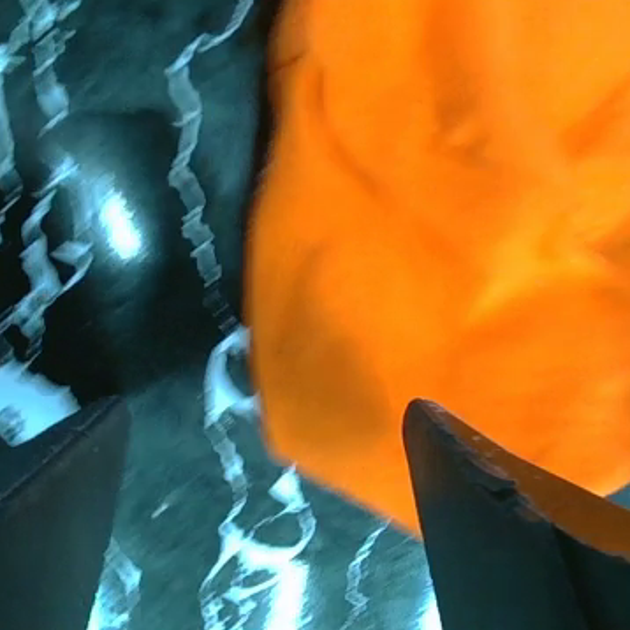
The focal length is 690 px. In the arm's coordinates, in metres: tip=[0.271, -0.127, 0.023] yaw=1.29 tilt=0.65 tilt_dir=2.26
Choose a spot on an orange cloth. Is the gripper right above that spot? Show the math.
Orange cloth: pixel (542, 212)
Going straight down, the gripper lands at: (235, 392)
Gap right in the image ≈ 0.072 m
Gap up in the image ≈ 0.042 m
Image right, in the arm's axes = (cos(yaw), sin(yaw)) = (cos(1.29), sin(1.29)) = (0.277, 0.961)
Image up, in the arm's axes = (-sin(yaw), cos(yaw)) = (-0.961, 0.277)
Move = gap right × image right + gap up × image up = 0.072 × (0.277, 0.961) + 0.042 × (-0.961, 0.277) = (-0.020, 0.081) m
Target = tip + move = (0.271, -0.127) + (-0.020, 0.081) = (0.251, -0.046) m
Length of the move = √((-0.020)² + 0.081²) = 0.083 m
Lined up (within 0.02 m)? 0.083 ≥ 0.02, so no
